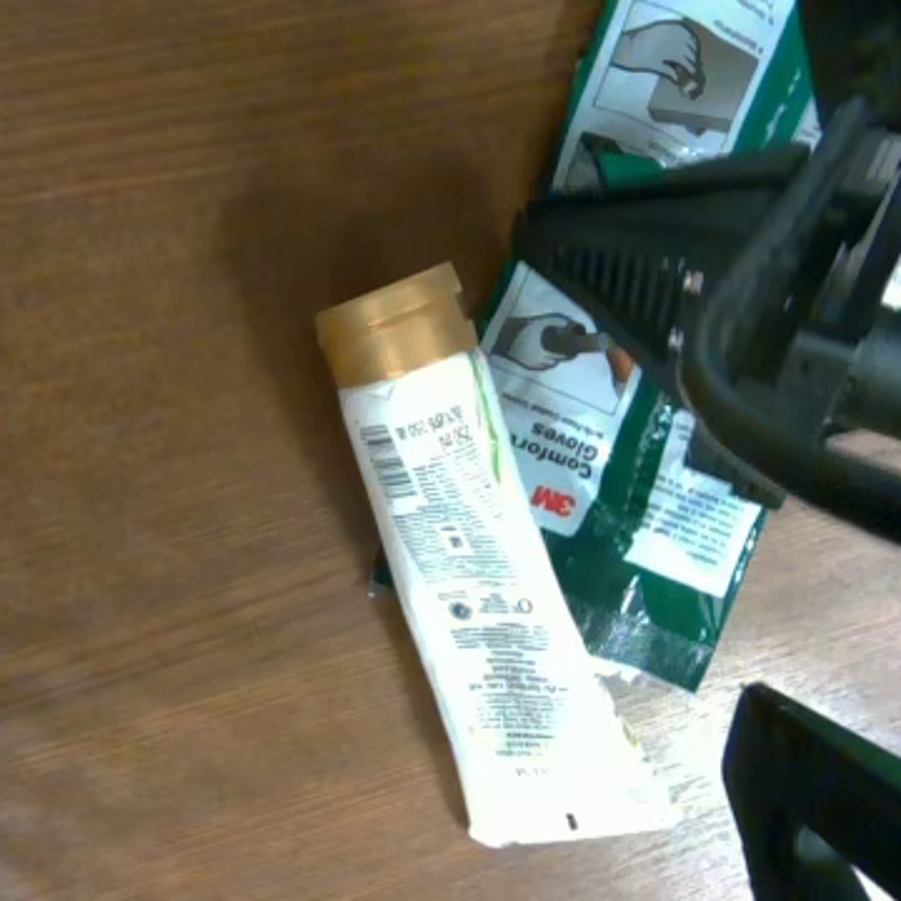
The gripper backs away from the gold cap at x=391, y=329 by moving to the left.
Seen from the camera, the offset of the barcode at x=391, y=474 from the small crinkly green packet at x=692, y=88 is 10.8 cm to the left, 13.4 cm down and 3.4 cm back.
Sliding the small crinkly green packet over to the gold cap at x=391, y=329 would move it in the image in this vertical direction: down.
